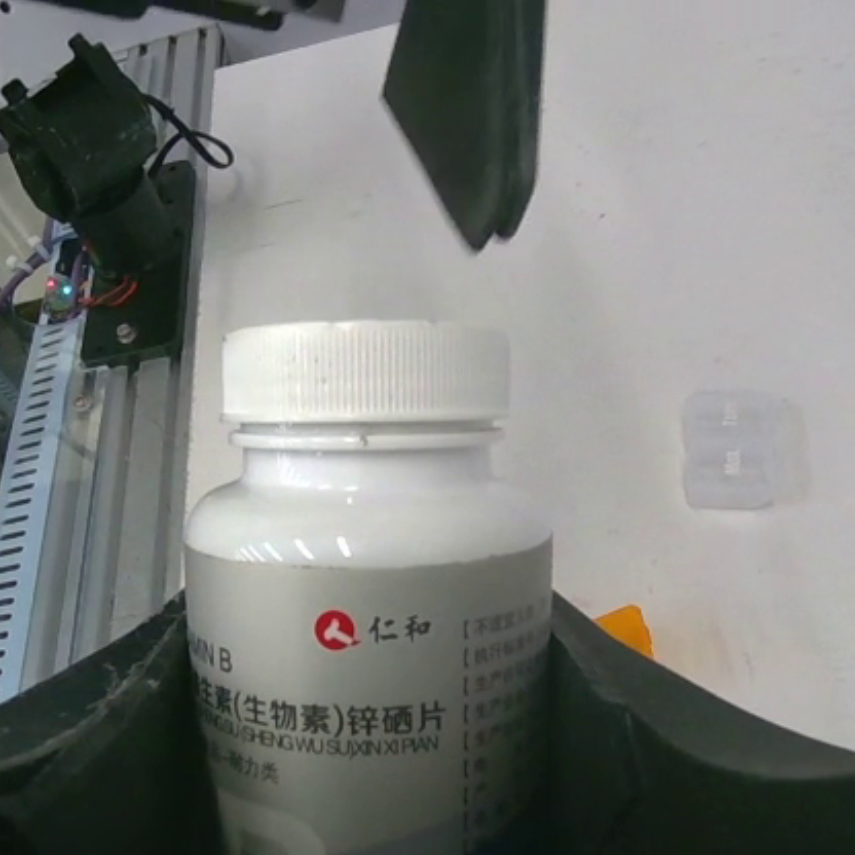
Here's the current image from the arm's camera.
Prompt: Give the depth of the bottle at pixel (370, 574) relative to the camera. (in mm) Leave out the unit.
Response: 89

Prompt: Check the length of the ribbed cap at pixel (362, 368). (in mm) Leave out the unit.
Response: 36

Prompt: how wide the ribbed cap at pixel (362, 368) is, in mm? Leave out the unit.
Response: 11

